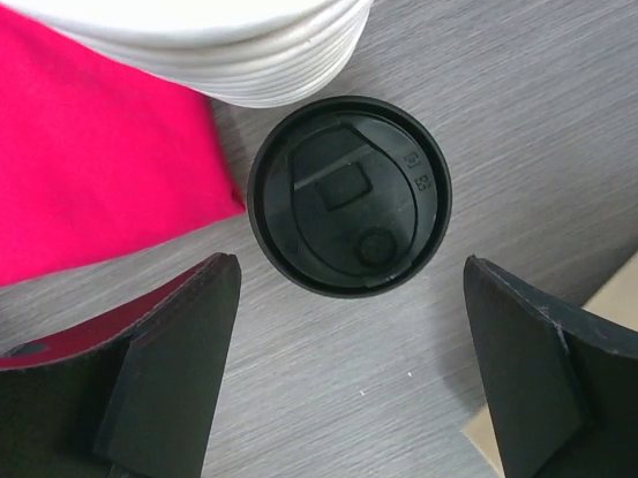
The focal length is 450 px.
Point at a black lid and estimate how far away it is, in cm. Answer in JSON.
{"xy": [351, 188], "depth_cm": 18.4}
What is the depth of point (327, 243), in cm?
18.7
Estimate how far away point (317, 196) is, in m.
0.184
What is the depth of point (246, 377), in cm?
30.2
